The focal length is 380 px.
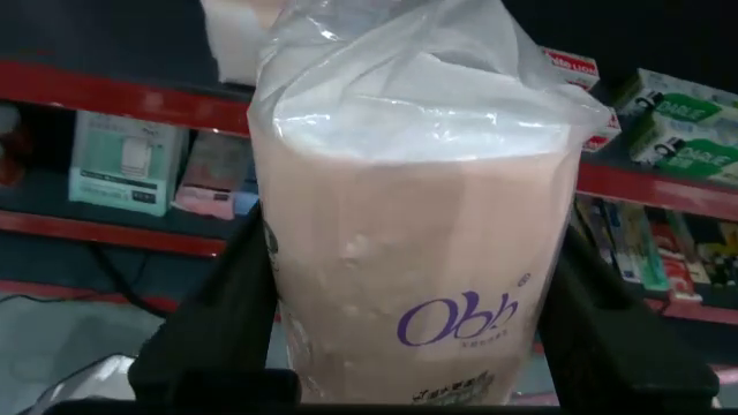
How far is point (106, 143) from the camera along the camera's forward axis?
73.6 centimetres

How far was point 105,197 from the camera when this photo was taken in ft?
2.465

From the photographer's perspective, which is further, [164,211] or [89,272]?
[89,272]

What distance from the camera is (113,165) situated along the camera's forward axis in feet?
2.432

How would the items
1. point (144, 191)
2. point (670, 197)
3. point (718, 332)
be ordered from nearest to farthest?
point (670, 197), point (144, 191), point (718, 332)

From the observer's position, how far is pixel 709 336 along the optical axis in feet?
3.907

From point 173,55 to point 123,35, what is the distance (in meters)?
0.061

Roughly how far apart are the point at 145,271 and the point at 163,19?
847 mm

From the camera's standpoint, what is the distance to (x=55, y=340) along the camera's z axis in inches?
40.63

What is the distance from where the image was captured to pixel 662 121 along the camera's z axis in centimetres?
43.7

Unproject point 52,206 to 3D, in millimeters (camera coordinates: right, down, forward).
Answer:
(-606, -7, 753)

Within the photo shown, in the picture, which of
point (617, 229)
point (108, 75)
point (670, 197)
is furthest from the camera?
point (617, 229)

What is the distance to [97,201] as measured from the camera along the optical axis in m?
0.753

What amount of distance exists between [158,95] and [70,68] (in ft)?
0.281

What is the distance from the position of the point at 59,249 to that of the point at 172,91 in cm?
92.1

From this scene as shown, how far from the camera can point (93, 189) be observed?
746 millimetres

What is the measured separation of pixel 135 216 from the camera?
76.7cm

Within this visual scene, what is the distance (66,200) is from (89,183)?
6.7 cm

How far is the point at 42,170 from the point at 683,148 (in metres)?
1.081

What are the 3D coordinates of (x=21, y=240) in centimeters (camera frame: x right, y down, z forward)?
(-91.2, 8.0, 103.5)

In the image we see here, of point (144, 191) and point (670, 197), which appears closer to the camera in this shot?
point (670, 197)

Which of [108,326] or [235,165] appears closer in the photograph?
[235,165]

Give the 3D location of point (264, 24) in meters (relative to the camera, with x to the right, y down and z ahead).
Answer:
(-0.085, -0.164, 0.335)
